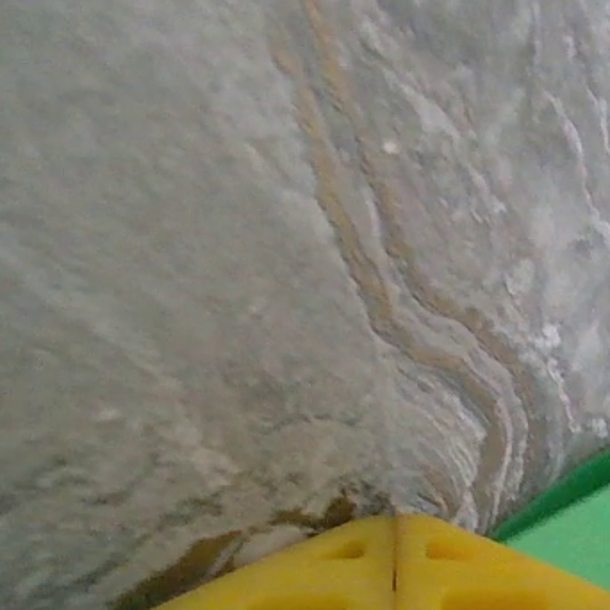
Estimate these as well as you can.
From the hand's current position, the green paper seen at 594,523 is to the right.
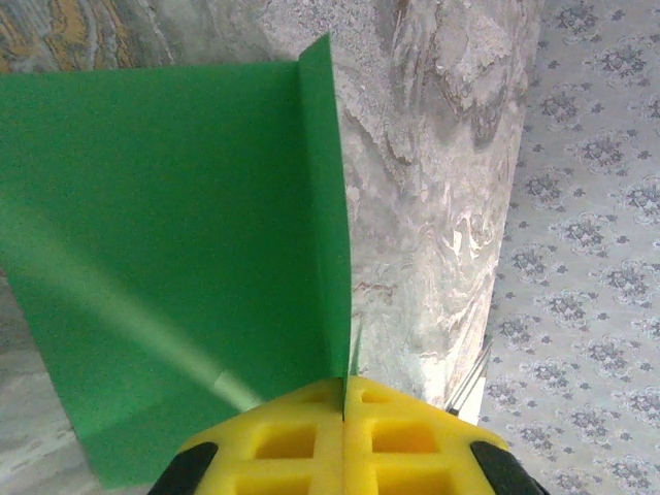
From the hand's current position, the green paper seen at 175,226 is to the left.
